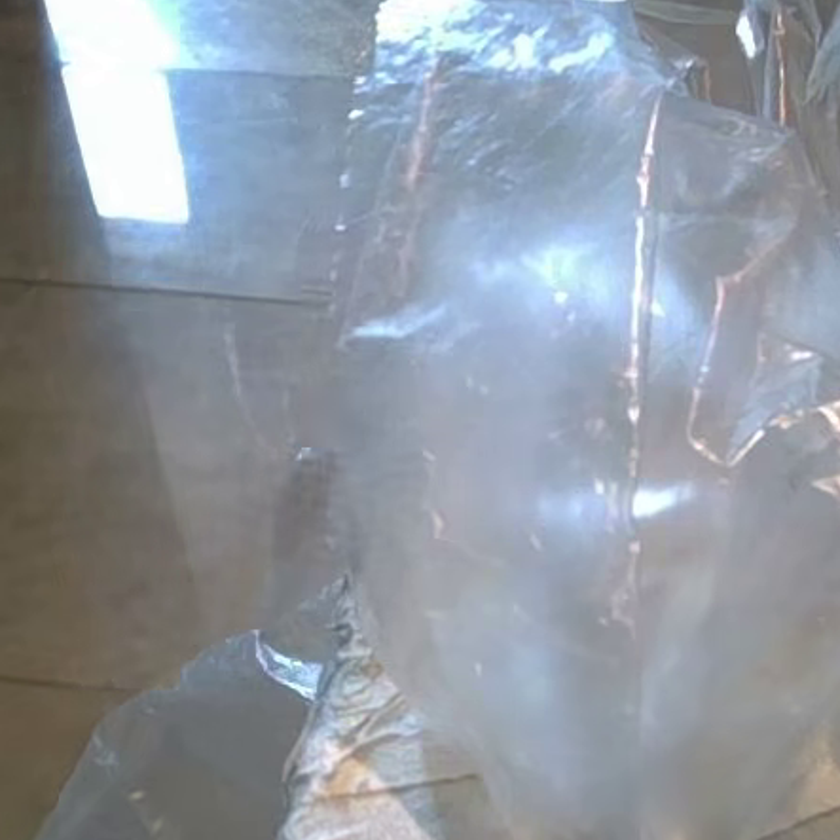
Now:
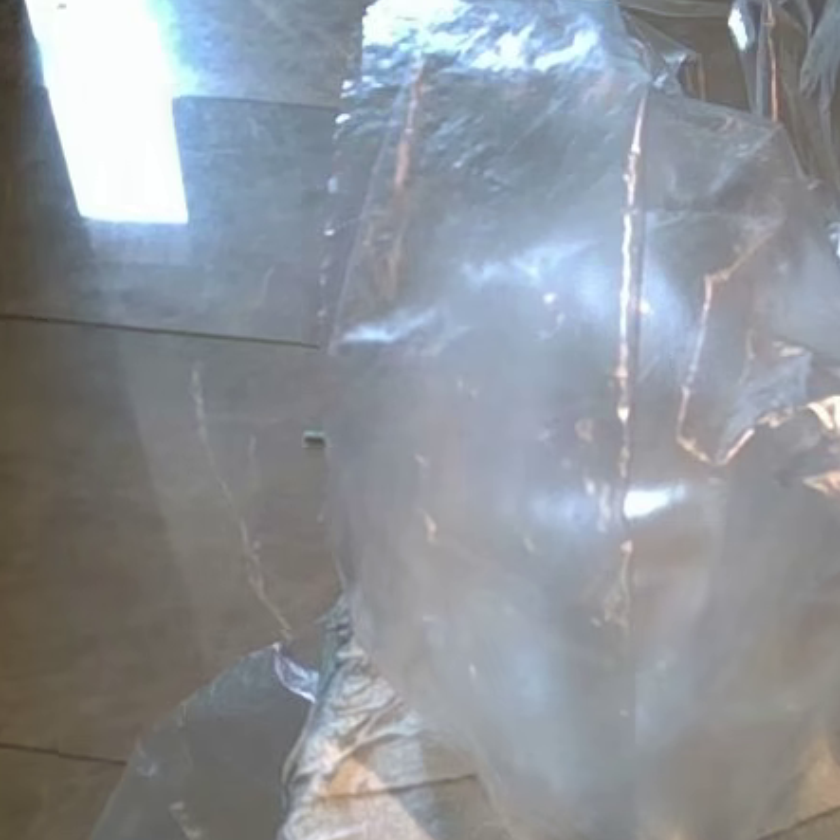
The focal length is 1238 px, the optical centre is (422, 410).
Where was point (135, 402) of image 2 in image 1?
[170, 361]
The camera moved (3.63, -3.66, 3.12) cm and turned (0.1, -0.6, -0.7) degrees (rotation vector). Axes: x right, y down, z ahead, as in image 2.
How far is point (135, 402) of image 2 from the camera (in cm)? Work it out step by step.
Match in image 1: (170, 361)
Lens distortion: small
With the camera's turn undone = (170, 361) rotated by (-0.1, 0.6, 0.7) degrees = (184, 360)
Disparity in x = 184 − 135 = 49 px
Pixels from centre = 184 − 422 = -238 px
Depth = (focal length × move right − pixels from centre × move ahead) ÷ disparity = (1238 × 3.63 − (-238) × 3.12) ÷ 49 = (4493.94 − (-742.56)) ÷ 49 = 5236.5 ÷ 49 = 106.9 cm
